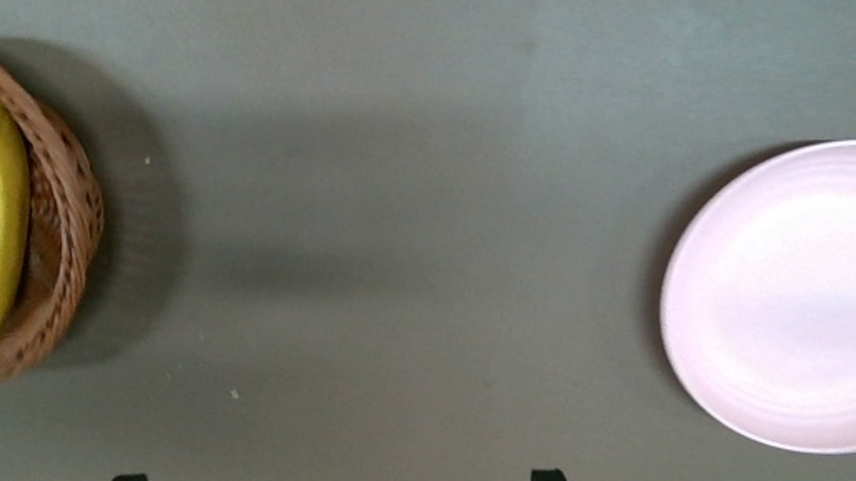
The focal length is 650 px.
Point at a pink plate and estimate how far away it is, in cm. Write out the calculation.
Location: (788, 280)
Edge pixels: (786, 153), (786, 448)
Size in the image = 448 − 153 = 295 px
True size ≈ 18.9 cm
Distance from the camera = focal length × true size ÷ size in the image = 650 × 18.9 ÷ 295 = 41.6 cm
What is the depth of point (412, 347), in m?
0.46
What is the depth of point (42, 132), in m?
0.39
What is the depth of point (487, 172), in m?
0.42
